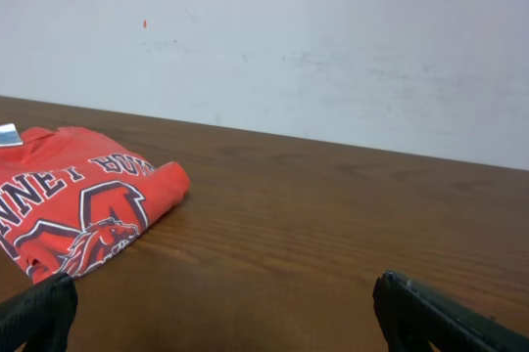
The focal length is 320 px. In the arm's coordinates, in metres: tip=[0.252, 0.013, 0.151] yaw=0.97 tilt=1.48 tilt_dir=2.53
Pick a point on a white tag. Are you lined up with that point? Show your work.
White tag: at (1, 135)
Going straight down, the gripper lands: below the image
Gap right in the image ≈ -0.253 m
Gap up in the image ≈ 0.276 m
Image right, in the arm's axes = (cos(yaw), sin(yaw)) = (cos(0.97), sin(0.97)) = (0.565, 0.825)
Image up, in the arm's axes = (-sin(yaw), cos(yaw)) = (-0.825, 0.565)
Move = gap right × image right + gap up × image up = -0.253 × (0.565, 0.825) + 0.276 × (-0.825, 0.565) = (-0.371, -0.053) m
Target = tip + move = (0.252, 0.013) + (-0.371, -0.053) = (-0.119, -0.040) m
Length of the move = √((-0.371)² + (-0.053)²) = 0.375 m
Lined up (within 0.02 m)? 0.375 ≥ 0.02, so no
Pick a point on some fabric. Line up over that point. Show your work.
Fabric: at (69, 194)
Going straight down, the gripper lands: below the image
Gap right in the image ≈ -0.140 m
Gap up in the image ≈ 0.192 m
Image right, in the arm's axes = (cos(yaw), sin(yaw)) = (cos(0.97), sin(0.97)) = (0.565, 0.825)
Image up, in the arm's axes = (-sin(yaw), cos(yaw)) = (-0.825, 0.565)
Move = gap right × image right + gap up × image up = -0.140 × (0.565, 0.825) + 0.192 × (-0.825, 0.565) = (-0.237, -0.007) m
Target = tip + move = (0.252, 0.013) + (-0.237, -0.007) = (0.015, 0.006) m
Length of the move = √((-0.237)² + (-0.007)²) = 0.237 m
Lined up before the move (within 0.02 m)? 0.237 ≥ 0.02, so no
